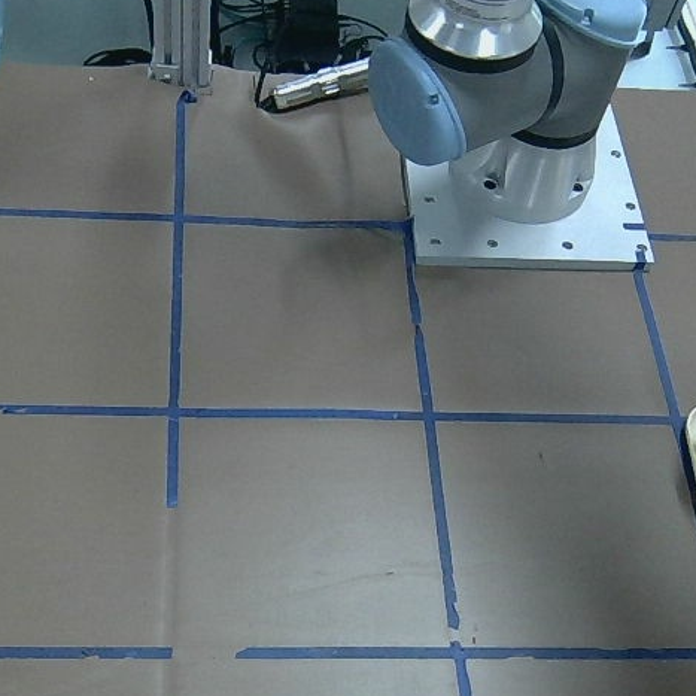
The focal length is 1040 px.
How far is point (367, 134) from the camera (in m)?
1.163
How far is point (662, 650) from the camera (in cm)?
87.4
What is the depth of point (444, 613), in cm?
88.0
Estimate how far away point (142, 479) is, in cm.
93.8
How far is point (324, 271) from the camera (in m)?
1.063
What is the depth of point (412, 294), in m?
1.055
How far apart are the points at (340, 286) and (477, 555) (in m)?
0.318
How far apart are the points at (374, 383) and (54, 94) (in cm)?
51.7
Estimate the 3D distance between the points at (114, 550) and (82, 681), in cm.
12.2
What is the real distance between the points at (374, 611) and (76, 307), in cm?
42.6
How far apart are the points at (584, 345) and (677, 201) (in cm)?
24.1
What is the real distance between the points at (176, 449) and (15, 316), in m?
0.225
